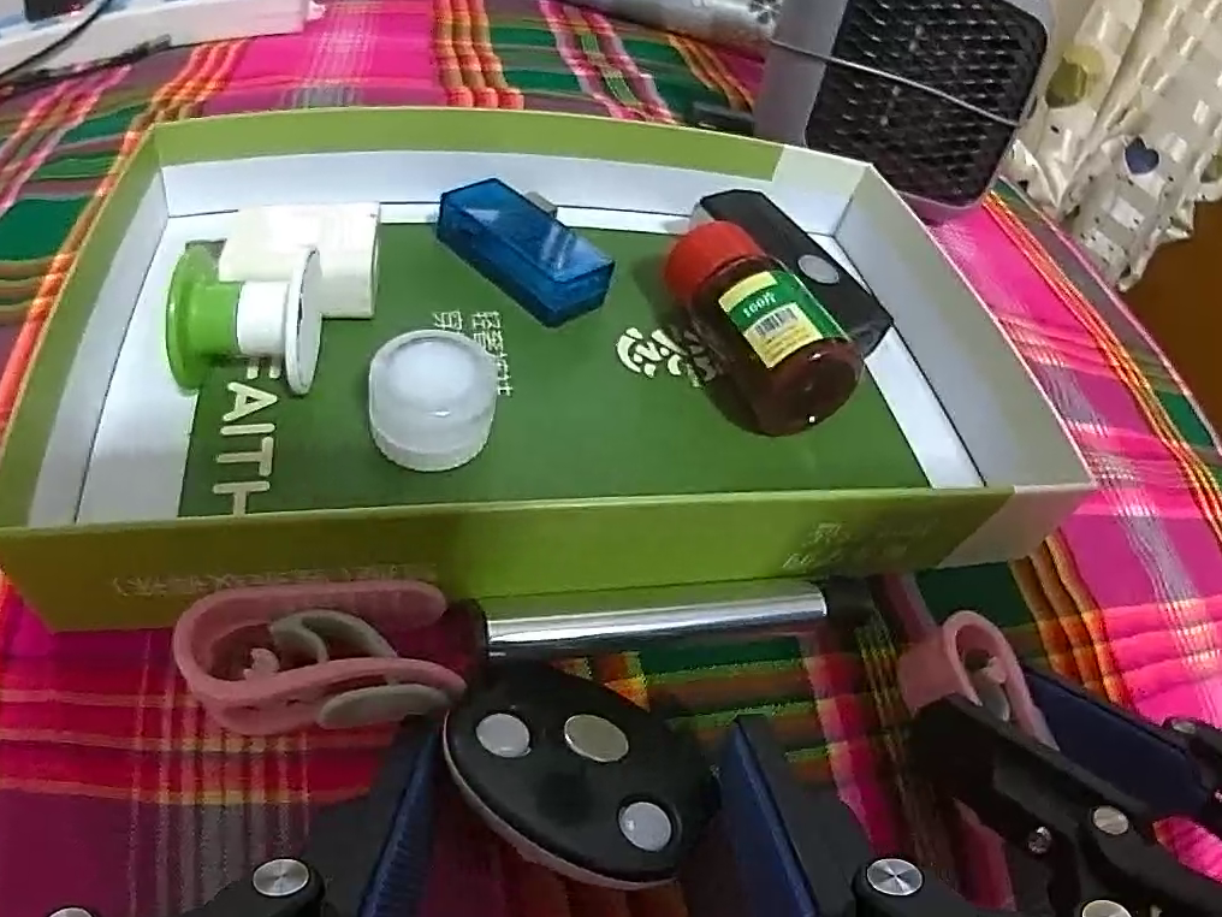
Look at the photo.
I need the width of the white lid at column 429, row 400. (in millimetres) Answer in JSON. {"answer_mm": 27}
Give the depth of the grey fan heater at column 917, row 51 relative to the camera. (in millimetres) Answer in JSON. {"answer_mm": 212}
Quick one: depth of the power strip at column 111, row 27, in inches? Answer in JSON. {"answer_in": 10.2}
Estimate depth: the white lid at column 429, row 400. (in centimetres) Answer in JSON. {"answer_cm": 14.5}
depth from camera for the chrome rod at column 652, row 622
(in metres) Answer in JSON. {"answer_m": 0.141}
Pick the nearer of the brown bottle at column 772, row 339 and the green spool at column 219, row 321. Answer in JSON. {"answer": "green spool"}
